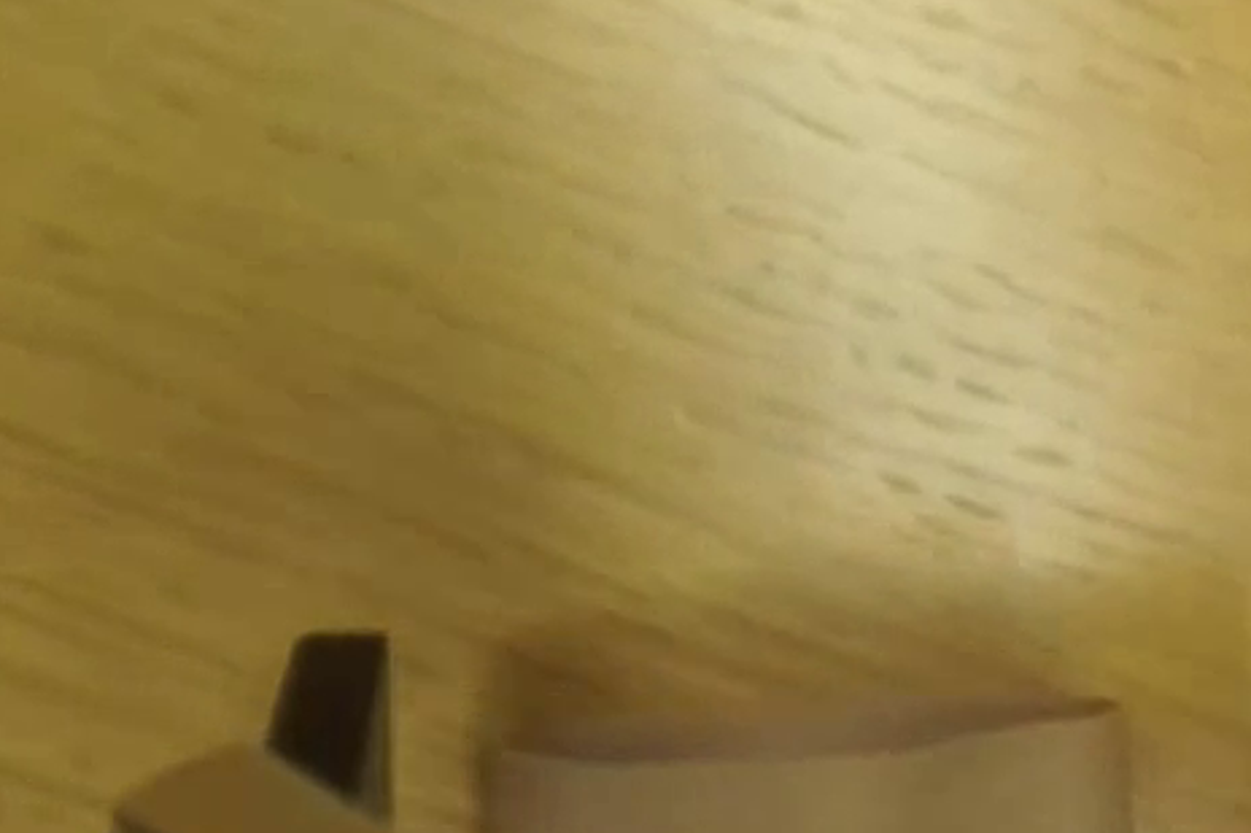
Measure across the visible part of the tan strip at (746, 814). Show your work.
Real span ≈ 5.5 cm
Opposite edges: (487, 832), (1127, 790)
Span in the image = √((1127 − 487)² + (832 − 790)²) = 641 px
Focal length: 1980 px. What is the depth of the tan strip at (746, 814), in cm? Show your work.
Depth = focal length × real span ÷ span in the image = 1980 × 5.5 ÷ 641 = 17.0 cm
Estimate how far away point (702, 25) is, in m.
0.175
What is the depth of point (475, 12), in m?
0.173
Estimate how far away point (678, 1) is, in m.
0.175
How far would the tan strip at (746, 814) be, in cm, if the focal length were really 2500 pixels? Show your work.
Depth = focal length × real span ÷ span in the image = 2500 × 5.5 ÷ 641 = 21.5 cm
